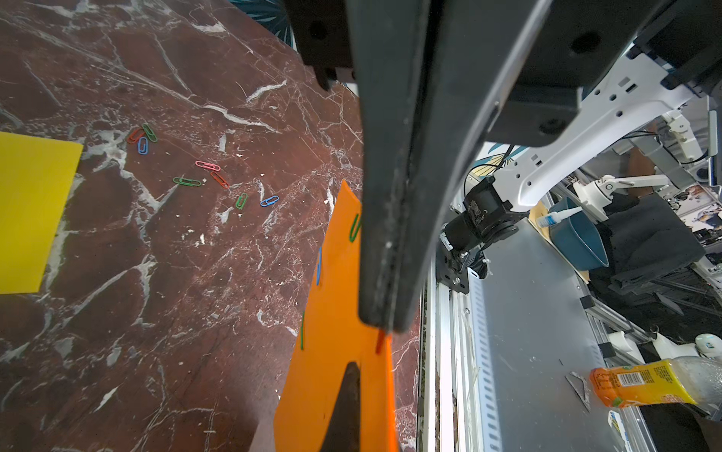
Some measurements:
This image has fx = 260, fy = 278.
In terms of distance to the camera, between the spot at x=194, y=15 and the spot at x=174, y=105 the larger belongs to the spot at x=194, y=15.
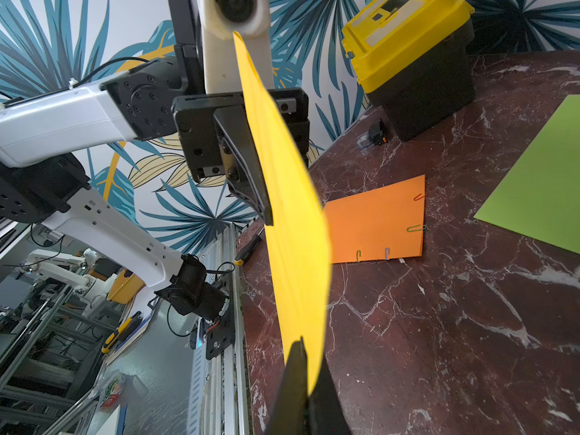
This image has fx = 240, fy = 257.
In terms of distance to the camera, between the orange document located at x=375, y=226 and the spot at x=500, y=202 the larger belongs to the orange document located at x=375, y=226.
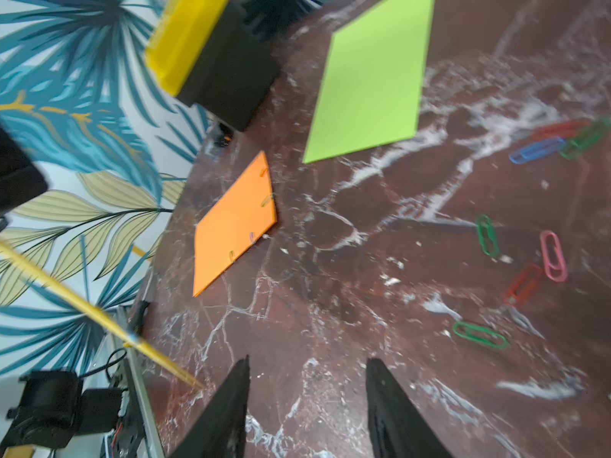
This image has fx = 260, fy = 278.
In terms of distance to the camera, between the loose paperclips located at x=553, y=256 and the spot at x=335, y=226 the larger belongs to the spot at x=335, y=226.
